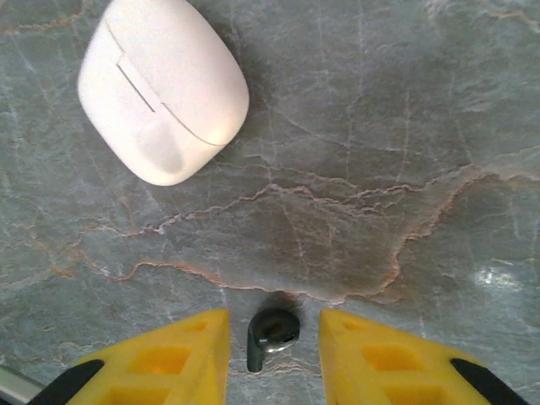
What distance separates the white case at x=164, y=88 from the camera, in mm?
81 millimeters
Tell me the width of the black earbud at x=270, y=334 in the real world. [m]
0.014 meters
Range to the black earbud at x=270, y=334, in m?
0.108 meters
